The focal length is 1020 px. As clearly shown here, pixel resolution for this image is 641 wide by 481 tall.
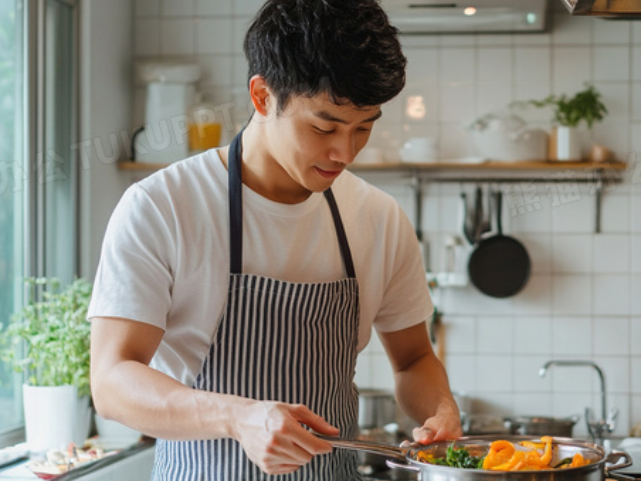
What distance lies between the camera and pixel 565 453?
1629 millimetres

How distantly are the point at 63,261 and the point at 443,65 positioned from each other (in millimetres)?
1420

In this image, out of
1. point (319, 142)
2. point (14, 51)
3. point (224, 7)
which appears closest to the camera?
point (319, 142)

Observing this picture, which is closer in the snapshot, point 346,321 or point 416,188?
point 346,321

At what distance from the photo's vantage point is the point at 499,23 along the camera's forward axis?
3274 mm

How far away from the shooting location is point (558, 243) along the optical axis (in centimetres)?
342

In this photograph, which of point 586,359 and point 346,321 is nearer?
point 346,321

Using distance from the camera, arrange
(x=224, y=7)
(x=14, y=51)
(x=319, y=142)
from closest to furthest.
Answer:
1. (x=319, y=142)
2. (x=14, y=51)
3. (x=224, y=7)

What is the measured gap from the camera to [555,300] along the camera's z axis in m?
3.42

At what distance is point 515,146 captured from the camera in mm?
3322

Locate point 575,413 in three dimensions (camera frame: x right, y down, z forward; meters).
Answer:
(0.86, 0.59, 3.39)

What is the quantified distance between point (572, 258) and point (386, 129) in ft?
2.57

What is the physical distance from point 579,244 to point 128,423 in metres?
2.21

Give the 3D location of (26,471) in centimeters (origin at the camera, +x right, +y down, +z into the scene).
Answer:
(-74, 59, 262)

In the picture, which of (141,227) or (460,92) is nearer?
(141,227)

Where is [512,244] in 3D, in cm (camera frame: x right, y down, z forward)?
(65, 1, 342)

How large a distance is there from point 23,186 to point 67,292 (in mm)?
357

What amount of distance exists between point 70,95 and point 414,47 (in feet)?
3.78

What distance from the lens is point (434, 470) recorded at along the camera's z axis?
1.45 m

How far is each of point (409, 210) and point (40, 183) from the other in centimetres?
121

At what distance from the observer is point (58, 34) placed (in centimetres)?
325

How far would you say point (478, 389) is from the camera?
3461 mm

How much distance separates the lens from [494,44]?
11.4ft
